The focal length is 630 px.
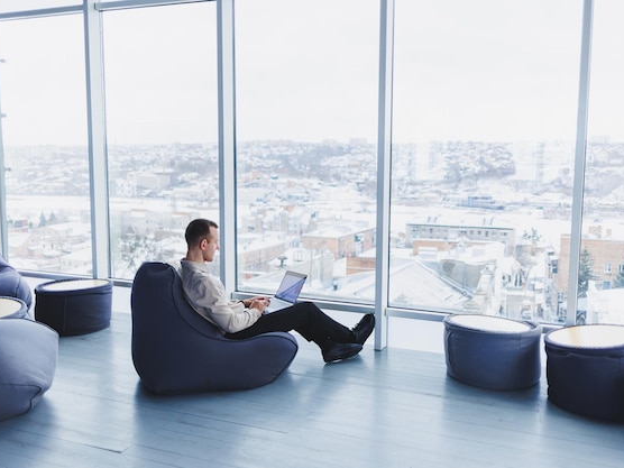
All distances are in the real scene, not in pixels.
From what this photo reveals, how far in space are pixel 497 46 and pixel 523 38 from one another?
0.18 m

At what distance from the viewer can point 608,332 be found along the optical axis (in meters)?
3.76

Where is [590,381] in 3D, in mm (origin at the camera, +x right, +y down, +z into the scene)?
(1525, 804, 3454)

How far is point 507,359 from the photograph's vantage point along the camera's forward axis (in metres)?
3.90

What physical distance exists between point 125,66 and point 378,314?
3307 mm

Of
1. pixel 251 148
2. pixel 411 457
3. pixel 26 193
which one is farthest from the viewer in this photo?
pixel 26 193

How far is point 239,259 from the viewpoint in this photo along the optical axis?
556 centimetres

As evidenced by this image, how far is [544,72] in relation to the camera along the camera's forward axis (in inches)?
170

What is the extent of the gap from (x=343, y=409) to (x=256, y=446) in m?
0.67

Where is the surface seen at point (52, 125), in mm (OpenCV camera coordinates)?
(-2574, -1079, 6300)

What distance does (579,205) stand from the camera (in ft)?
13.9

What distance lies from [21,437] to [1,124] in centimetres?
435

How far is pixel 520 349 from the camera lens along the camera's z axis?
390cm

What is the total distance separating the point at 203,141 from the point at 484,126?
7.95ft

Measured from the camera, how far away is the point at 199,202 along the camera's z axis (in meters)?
5.69

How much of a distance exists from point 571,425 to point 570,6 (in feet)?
8.82

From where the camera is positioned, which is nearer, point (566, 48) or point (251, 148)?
point (566, 48)

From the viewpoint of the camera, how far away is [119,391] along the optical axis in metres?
3.94

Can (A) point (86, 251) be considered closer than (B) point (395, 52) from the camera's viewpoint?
No

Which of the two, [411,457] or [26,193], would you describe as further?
[26,193]

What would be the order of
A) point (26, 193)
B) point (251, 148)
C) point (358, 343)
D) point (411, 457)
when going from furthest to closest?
point (26, 193), point (251, 148), point (358, 343), point (411, 457)

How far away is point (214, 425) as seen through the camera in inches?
134

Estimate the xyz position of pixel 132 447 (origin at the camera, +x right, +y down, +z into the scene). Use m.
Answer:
(-0.89, 1.06, 3.16)
